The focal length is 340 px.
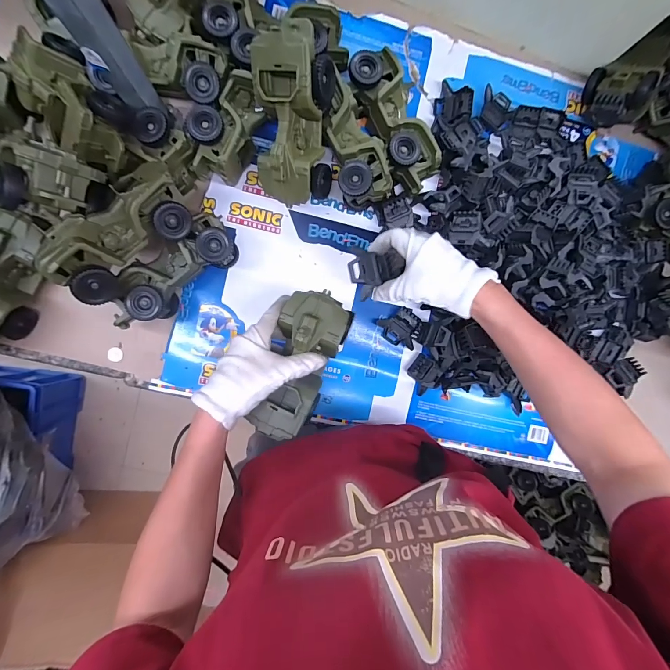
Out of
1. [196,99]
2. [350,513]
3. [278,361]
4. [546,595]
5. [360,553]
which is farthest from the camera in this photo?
[196,99]

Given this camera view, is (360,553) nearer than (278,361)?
Yes

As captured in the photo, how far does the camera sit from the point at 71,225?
1.209ft

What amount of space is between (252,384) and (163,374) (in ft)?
0.698

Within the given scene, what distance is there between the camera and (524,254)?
1.635ft

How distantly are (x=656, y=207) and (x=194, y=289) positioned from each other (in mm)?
682

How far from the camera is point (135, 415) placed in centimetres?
118.4

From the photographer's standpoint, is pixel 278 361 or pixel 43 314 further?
pixel 43 314

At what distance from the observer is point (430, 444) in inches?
15.46

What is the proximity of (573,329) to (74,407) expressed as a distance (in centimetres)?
139.1

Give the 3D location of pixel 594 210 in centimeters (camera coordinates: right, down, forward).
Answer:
(38.7, -18.6, 51.5)

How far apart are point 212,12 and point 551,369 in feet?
1.860

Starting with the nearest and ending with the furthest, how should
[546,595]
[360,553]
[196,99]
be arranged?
[546,595], [360,553], [196,99]

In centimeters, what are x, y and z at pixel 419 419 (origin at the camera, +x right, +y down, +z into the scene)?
(13.5, 13.5, 54.9)

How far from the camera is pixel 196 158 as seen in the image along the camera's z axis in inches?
17.70

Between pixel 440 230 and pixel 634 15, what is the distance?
365mm

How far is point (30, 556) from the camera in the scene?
0.856 meters

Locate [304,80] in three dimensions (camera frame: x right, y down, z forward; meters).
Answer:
(-0.033, -0.279, 0.378)

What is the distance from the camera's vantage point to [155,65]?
1.442 feet

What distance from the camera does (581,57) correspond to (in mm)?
524

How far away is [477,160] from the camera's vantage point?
491 millimetres

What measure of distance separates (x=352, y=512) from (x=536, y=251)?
451 mm
